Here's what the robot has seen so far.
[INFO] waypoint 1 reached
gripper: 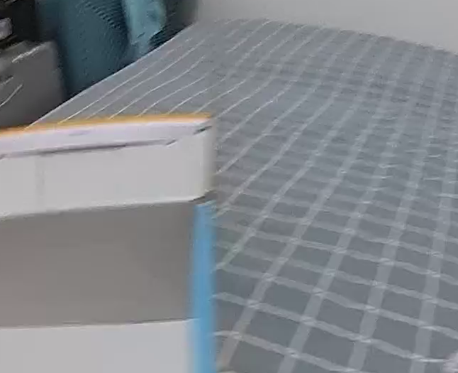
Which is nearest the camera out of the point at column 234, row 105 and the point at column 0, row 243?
That would be the point at column 0, row 243.

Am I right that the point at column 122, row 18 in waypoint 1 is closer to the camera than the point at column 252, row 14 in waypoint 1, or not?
Yep

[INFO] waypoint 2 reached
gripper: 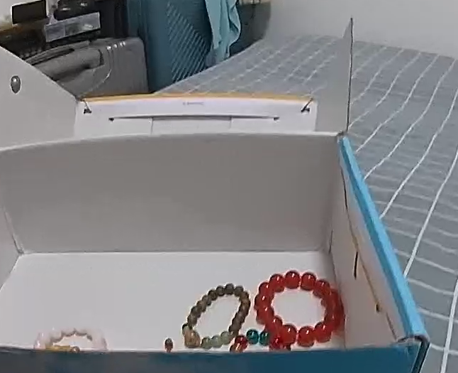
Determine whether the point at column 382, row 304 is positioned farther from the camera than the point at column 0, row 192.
Nope

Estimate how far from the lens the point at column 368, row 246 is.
I'd estimate 235 millimetres.

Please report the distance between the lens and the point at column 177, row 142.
Looks like 364 millimetres.

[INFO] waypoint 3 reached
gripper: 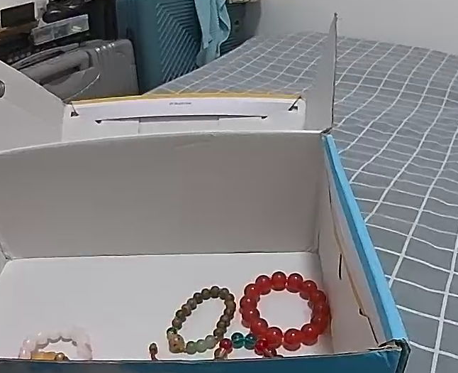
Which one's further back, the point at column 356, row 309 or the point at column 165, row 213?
My answer is the point at column 165, row 213.

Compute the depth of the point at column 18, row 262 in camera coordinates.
Its depth is about 415 millimetres.

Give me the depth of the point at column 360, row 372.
154 millimetres from the camera.

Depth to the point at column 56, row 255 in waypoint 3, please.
415 millimetres, roughly.

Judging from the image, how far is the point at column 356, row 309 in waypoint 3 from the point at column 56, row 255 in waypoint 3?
About 312 millimetres apart.

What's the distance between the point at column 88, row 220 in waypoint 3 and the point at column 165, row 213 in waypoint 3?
Approximately 76 millimetres.

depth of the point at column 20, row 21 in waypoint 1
I'd say 904 millimetres.

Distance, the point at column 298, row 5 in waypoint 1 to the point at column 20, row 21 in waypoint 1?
About 719 millimetres apart.

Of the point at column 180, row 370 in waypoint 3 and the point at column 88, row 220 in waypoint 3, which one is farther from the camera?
The point at column 88, row 220 in waypoint 3 is deeper.

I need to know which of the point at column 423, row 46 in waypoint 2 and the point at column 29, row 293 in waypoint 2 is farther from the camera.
The point at column 423, row 46 in waypoint 2 is the more distant one.

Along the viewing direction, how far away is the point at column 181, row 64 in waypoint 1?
Around 1010 millimetres.

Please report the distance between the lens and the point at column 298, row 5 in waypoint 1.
The camera is 1139 millimetres from the point at column 298, row 5 in waypoint 1.

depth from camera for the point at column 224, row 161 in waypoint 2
369 millimetres.

